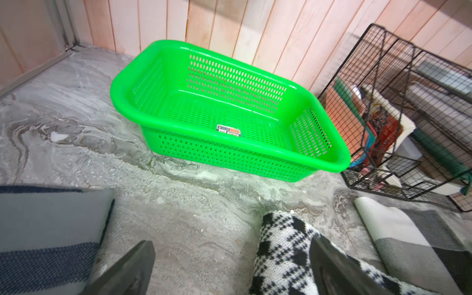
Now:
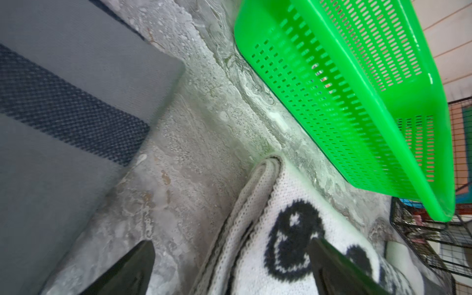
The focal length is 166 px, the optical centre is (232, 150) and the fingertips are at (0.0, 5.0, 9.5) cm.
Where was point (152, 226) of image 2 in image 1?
out of view
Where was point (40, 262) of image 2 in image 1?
out of view
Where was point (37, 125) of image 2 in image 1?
[15, 290]
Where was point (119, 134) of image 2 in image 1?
[75, 261]
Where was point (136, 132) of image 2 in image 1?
[88, 252]
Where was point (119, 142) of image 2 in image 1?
[76, 266]
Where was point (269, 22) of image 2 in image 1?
[155, 134]
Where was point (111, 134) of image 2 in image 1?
[70, 265]
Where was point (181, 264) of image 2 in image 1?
out of view
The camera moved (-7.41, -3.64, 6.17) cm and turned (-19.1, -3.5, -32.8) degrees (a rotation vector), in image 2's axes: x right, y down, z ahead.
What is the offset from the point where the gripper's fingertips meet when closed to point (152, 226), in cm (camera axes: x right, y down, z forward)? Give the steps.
In image 1: out of view, so can't triangulate
Depth ≈ 12.8 cm
Right of the camera ≈ -6.2 cm
Down from the camera ≈ 5.5 cm
From the fingertips = (right, down, depth) − fingertips = (-6.2, 5.5, 12.8) − (0.0, 5.0, 9.5) = (-6.2, 0.5, 3.3) cm
Would the fingertips close on that exact spot? no
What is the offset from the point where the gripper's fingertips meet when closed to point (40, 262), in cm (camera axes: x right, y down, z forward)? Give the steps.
In image 1: out of view, so can't triangulate
Depth ≈ 8.3 cm
Right of the camera ≈ -9.6 cm
Down from the camera ≈ 5.3 cm
From the fingertips = (right, down, depth) − fingertips = (-9.6, 5.3, 8.3) − (0.0, 5.0, 9.5) = (-9.6, 0.3, -1.2) cm
Would the fingertips close on that exact spot? no
